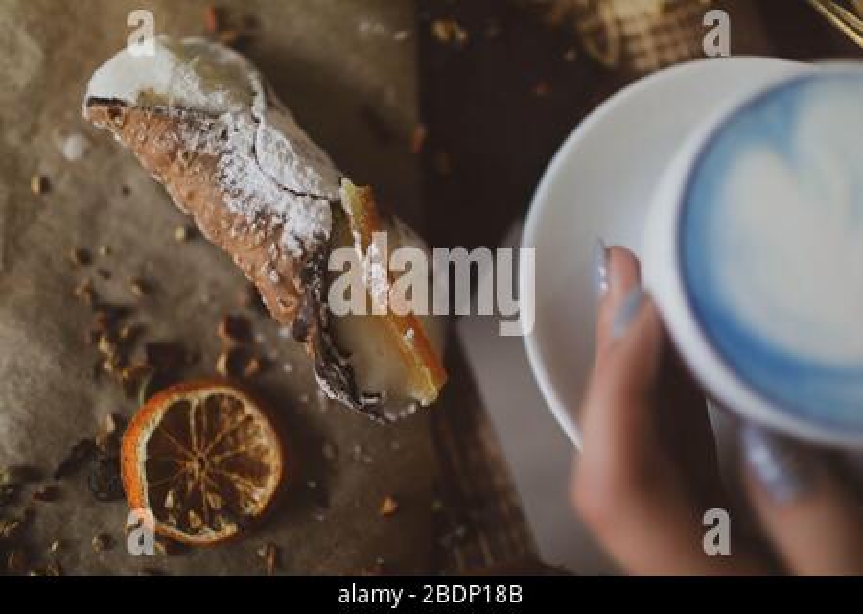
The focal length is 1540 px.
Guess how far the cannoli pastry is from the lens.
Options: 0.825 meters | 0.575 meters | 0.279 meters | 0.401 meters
0.401 meters
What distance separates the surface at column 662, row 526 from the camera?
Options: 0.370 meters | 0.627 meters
0.370 meters
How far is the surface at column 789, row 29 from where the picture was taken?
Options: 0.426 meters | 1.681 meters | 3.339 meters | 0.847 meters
0.426 meters
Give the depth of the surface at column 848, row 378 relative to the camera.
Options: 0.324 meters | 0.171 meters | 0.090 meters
0.324 meters
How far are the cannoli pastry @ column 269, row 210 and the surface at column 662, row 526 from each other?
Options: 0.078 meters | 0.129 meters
0.129 meters
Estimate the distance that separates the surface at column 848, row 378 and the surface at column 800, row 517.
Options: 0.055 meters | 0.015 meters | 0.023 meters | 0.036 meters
0.055 meters
